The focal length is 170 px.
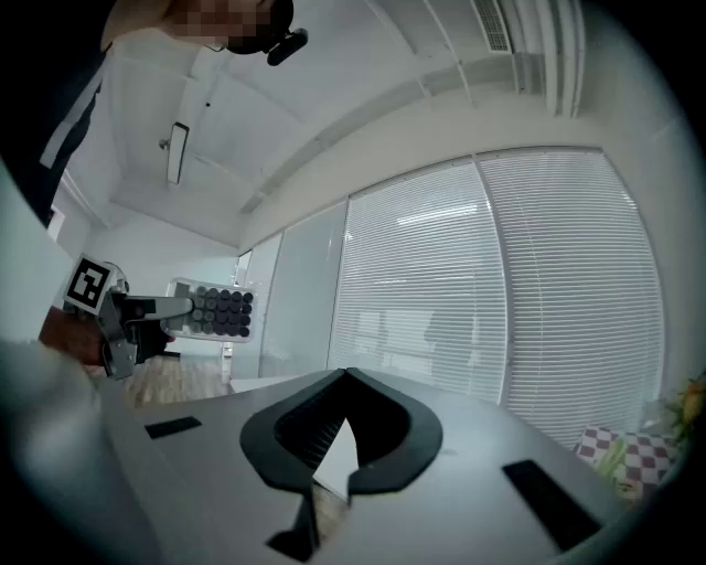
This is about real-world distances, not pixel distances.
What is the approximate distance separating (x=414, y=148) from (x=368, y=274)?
1.094 meters

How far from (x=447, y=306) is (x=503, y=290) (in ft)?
0.929

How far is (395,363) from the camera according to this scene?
85.2cm

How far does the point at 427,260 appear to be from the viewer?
0.879m

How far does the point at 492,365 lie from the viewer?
22.88 inches

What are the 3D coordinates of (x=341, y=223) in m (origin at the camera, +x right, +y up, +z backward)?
(-0.102, 0.506, -1.345)

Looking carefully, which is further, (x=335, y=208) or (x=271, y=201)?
(x=271, y=201)

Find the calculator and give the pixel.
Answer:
(221, 311)

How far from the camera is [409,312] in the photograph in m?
0.876

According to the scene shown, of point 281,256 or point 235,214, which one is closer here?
point 281,256

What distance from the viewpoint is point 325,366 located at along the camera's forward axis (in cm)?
110.9

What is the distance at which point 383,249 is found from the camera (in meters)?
1.060

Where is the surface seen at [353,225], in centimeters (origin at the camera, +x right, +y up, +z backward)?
(0.0, 45.6, -126.2)

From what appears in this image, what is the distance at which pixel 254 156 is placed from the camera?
5.742 feet

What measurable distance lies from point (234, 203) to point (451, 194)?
3530 millimetres

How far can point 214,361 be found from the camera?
2.116m

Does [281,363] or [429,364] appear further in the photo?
[281,363]

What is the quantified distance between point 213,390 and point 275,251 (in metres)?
2.496
